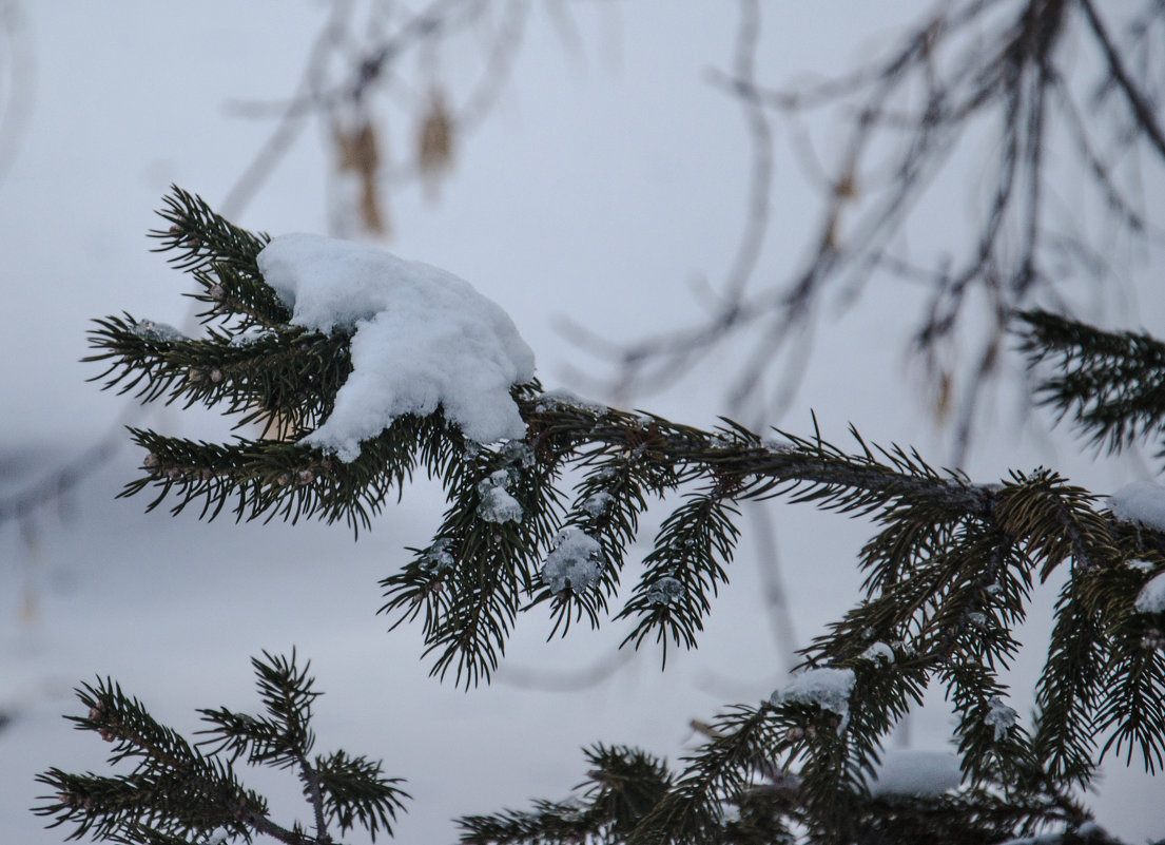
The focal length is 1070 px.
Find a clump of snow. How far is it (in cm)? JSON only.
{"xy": [401, 340], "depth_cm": 40.1}
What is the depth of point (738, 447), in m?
0.43
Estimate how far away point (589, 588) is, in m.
0.40
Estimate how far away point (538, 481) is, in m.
0.41
